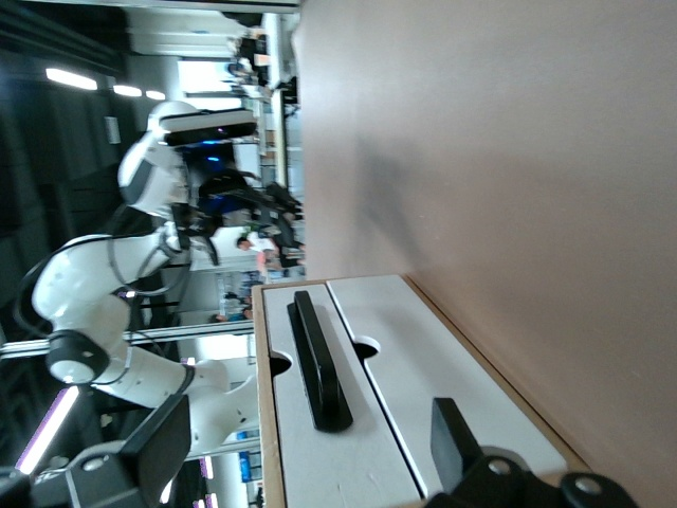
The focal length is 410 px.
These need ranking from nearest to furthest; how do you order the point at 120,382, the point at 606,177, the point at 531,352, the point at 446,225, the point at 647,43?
the point at 647,43 → the point at 606,177 → the point at 531,352 → the point at 446,225 → the point at 120,382

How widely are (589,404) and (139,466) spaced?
243mm

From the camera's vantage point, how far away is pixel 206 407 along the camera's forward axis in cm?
108.0

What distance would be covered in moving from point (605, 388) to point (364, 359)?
7.60 inches

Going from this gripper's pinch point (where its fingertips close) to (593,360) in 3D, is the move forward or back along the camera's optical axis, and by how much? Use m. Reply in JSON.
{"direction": "forward", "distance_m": 0.072}

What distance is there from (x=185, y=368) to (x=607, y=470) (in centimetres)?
108.8

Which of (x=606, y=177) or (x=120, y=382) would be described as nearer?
(x=606, y=177)

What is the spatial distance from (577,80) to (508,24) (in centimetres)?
9.5

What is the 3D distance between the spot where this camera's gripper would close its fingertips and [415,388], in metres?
0.175

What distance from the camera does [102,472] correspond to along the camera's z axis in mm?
102

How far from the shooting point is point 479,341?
1.205 feet

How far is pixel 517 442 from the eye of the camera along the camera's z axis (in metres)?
0.266

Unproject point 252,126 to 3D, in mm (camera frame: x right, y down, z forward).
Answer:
(-120, -174, 551)

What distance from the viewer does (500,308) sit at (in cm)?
33.0

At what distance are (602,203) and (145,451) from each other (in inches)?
9.46

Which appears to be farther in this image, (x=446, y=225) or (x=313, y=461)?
(x=446, y=225)

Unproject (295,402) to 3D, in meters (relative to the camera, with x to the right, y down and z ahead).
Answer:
(-0.035, 0.113, 0.315)

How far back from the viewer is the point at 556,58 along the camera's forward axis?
0.250 m

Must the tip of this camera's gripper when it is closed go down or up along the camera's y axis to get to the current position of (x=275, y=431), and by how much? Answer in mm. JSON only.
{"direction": "down", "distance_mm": 64}

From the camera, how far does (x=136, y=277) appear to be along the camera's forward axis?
2.474ft

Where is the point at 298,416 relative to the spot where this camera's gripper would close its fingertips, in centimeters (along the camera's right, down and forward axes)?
(-2.0, 5.8, 13.6)

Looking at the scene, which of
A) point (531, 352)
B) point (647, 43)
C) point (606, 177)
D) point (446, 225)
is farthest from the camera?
point (446, 225)

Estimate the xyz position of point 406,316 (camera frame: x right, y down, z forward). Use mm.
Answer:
(68, 64, 428)

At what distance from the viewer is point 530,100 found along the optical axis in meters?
0.279

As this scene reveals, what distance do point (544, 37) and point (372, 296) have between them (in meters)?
0.303

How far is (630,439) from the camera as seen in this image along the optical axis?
0.215 metres

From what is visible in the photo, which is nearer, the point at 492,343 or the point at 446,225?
the point at 492,343
